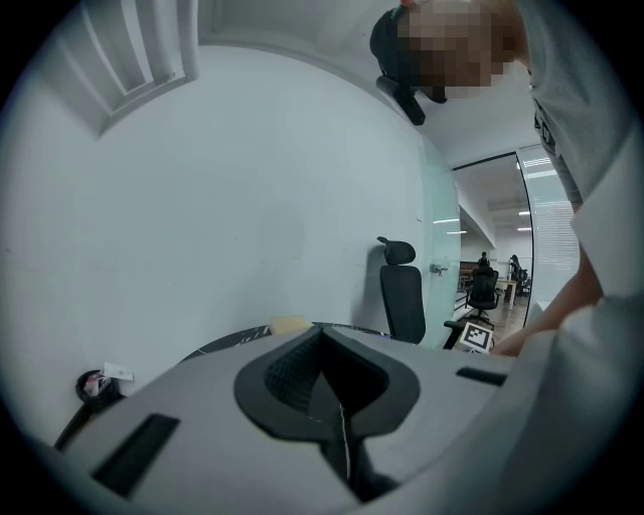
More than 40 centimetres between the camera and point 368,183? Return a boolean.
True
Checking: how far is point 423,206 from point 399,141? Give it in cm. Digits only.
63.9
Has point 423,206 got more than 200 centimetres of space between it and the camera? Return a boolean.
False
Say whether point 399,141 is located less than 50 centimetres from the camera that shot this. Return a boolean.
False
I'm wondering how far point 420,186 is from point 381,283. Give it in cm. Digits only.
112.8
